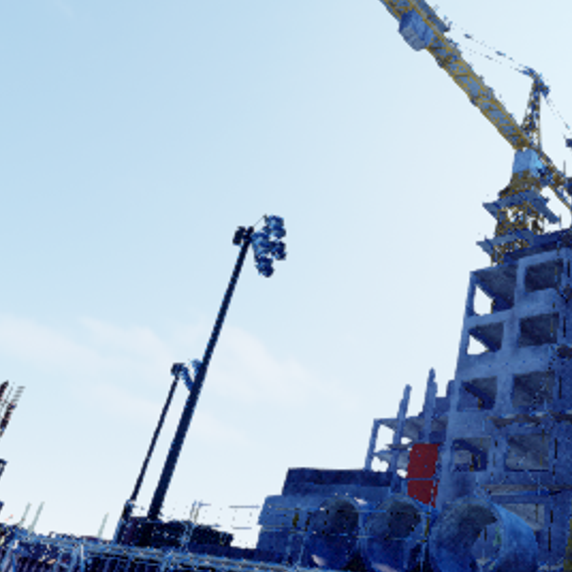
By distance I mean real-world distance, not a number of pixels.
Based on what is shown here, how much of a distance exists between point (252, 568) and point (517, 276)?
3654 centimetres

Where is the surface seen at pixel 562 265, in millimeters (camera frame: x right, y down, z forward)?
(19087, -1371, 44550)

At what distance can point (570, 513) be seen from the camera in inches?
1361

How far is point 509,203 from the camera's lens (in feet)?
210

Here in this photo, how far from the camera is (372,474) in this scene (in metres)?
19.9

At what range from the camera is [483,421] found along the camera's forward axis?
3941 cm

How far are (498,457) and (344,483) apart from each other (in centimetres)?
2245

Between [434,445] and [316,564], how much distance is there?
59861mm

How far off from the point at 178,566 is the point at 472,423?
28.8 m

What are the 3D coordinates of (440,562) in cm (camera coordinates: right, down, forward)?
(300, 524, 1273)

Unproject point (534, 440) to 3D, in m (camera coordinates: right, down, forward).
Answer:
(15.62, 9.65, 40.84)

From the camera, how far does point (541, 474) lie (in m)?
36.9

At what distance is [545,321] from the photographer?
43.7 m

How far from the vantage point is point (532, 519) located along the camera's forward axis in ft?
138

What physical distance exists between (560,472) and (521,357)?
8.03 metres

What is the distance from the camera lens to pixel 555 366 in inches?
1553

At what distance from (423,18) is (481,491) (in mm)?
39777

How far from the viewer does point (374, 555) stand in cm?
1410
